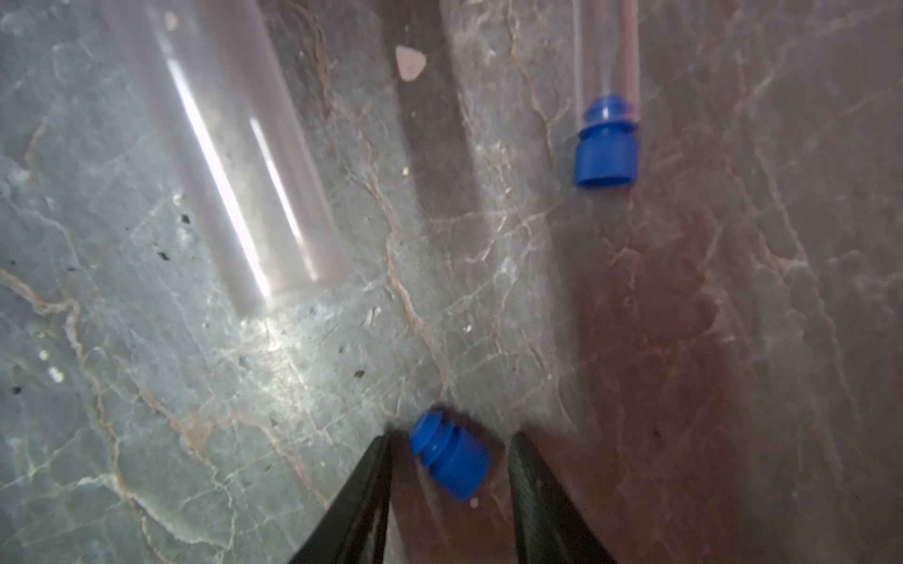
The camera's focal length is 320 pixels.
Going 0.02 m along the direction the fingers point: short of the test tube @ (606, 26) still? Reply YES or NO.
YES
How far off is the blue stopper @ (453, 453) from whoever took this picture (m)?
Close to 0.087 m.
In the robot's wrist image, does the tool tip move up or down to aim at the test tube @ (606, 26)?
Head up to aim at the test tube @ (606, 26).
so is the test tube @ (606, 26) left of the tool tip or what
Reply YES or NO.
NO
What's the left-right and up-down distance between where the gripper is pointing and the blue stopper @ (453, 453) (m)?
0.001 m right and 0.009 m up should do it.
